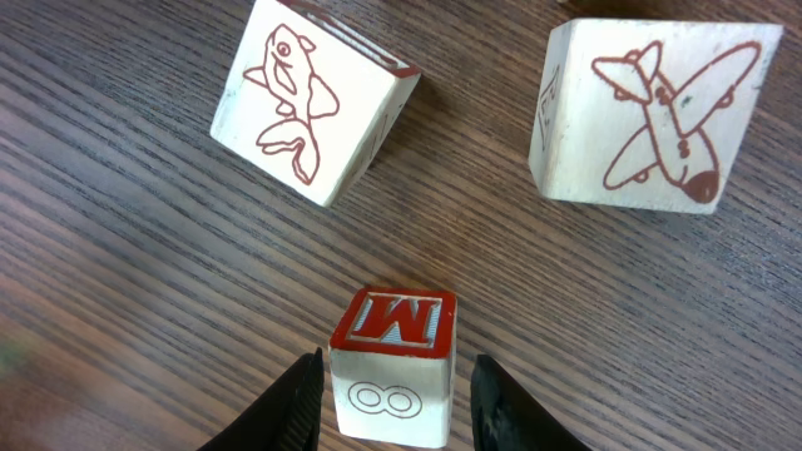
1. Measured from the gripper's fingertips, which is closer: the red-and-white cube at <394, 338> or the white cube at <318, 88>?
red-and-white cube
2. Is the circle at <399, 401> more than 0.9 inches off-axis relative to the gripper?
no
